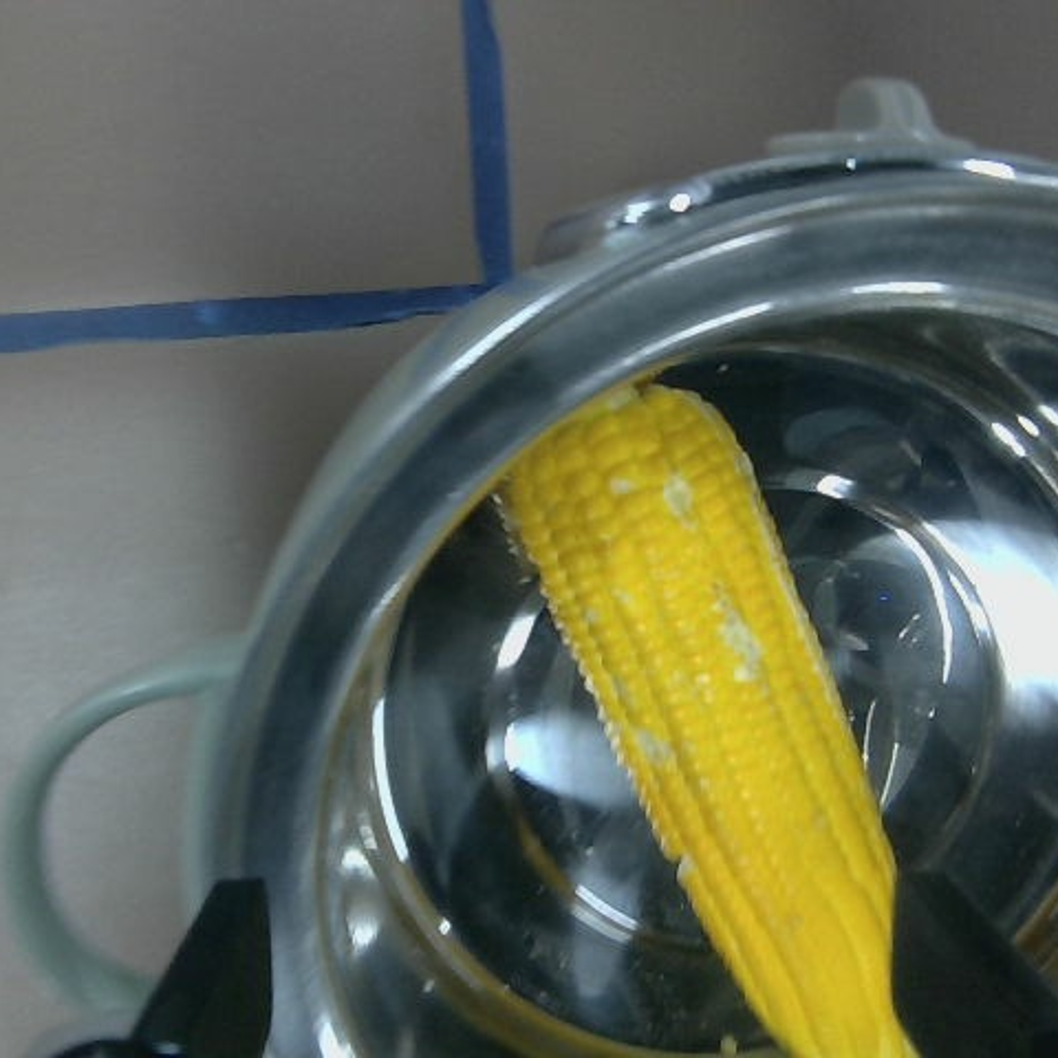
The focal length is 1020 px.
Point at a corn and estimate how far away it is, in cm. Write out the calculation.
Location: (642, 523)
Endpoints: (635, 781), (833, 691)
Apparent size = √((833 - 635)² + (781 - 691)²) = 217 px
Actual size ≈ 5.0 cm
Depth = focal length × actual size / apparent size = 1020 × 5.0 / 217 = 23.5 cm
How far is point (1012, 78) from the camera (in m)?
0.306
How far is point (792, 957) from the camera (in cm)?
23.2
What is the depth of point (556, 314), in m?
0.175
